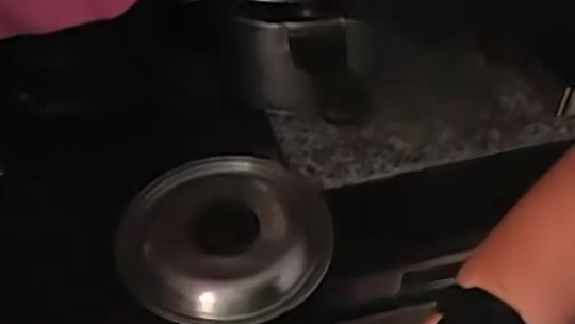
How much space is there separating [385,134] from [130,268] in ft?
1.023

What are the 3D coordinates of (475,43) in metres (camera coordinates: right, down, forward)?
(0.204, -0.127, 0.856)

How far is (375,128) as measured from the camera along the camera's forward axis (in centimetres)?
82.5

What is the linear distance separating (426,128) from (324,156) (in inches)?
4.73

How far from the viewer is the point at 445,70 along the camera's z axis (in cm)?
83.6

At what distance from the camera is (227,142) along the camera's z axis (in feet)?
2.818

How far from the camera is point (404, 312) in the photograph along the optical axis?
0.844 m

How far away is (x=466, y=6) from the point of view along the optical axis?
87.4 centimetres

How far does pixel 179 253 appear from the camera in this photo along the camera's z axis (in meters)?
0.700

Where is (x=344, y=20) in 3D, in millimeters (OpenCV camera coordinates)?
(53, -133, 739)

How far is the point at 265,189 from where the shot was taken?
0.777 m

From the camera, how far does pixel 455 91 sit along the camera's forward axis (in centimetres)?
85.5

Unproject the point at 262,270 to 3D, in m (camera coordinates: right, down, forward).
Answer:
(-0.024, 0.102, 0.695)

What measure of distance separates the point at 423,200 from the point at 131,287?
34.6 centimetres

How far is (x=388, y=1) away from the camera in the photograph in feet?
2.597
